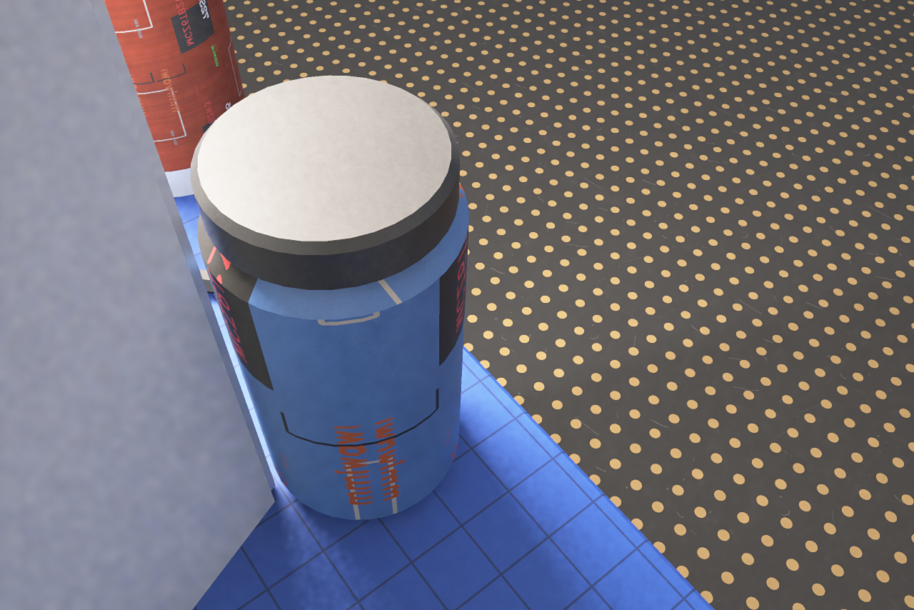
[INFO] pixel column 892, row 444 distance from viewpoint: 1.21 meters.
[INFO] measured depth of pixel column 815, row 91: 1.79 meters.
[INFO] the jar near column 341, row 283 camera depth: 0.17 meters.
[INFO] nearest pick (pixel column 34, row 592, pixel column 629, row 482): Pixel column 34, row 592.
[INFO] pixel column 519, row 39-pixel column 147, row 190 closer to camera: Pixel column 147, row 190.
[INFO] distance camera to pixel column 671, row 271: 1.43 meters.
